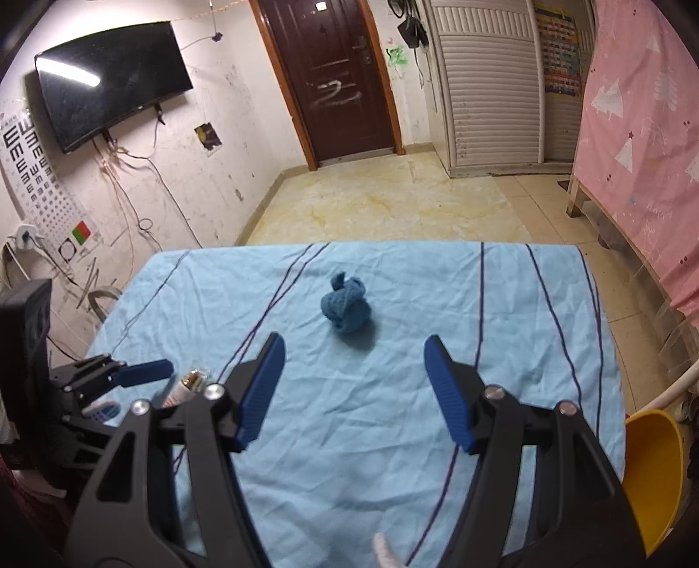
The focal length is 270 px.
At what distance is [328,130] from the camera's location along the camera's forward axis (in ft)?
7.176

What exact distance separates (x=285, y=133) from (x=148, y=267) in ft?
7.467

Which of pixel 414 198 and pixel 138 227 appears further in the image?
pixel 414 198

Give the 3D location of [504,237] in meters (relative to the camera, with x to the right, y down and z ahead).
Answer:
(0.785, -0.201, 1.242)

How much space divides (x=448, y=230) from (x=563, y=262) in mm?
1270

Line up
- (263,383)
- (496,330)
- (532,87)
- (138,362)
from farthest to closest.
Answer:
1. (532,87)
2. (138,362)
3. (496,330)
4. (263,383)

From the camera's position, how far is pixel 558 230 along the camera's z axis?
116.9 centimetres

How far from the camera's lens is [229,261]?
286 millimetres

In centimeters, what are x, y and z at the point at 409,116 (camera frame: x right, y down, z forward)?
(47.9, -137.0, 199.8)

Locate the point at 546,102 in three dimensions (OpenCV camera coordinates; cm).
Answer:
(134.1, -120.7, 121.4)

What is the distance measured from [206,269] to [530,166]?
6.901 feet

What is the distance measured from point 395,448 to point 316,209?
1.866 meters

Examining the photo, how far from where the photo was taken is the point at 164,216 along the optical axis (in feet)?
3.575

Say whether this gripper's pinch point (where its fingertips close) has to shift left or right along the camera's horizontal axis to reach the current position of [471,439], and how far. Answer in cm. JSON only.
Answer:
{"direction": "right", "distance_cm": 3.2}

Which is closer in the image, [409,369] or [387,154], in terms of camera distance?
[409,369]

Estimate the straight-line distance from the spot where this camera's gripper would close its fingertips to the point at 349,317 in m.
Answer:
0.046

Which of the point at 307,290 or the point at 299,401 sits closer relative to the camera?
the point at 299,401

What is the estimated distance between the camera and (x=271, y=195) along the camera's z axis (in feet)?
7.282

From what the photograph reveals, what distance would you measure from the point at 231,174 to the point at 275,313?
1.843 m

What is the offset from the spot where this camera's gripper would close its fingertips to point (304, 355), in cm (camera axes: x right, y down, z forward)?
(-3.6, 1.9, 5.2)

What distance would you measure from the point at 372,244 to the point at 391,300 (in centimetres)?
6.6

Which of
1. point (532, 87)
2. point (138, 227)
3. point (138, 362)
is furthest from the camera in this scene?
point (532, 87)

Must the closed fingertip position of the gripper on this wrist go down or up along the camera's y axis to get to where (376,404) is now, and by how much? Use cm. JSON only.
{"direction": "down", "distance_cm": 3.9}

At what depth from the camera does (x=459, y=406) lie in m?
0.074

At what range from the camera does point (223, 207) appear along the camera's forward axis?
1.595 metres

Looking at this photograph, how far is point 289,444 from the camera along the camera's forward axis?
0.446 feet

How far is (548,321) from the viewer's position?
0.145 metres
